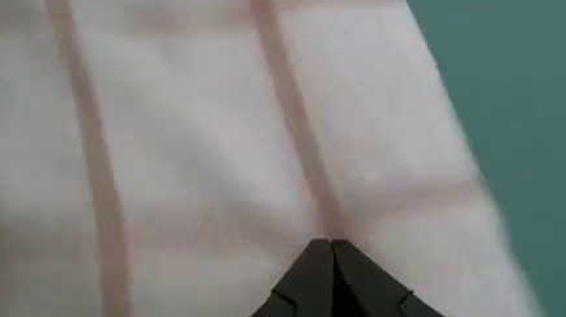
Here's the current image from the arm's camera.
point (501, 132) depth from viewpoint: 0.124 m
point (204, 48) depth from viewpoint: 0.127 m
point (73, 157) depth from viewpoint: 0.113 m
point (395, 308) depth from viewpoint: 0.066 m
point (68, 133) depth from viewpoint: 0.115 m
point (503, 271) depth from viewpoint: 0.108 m
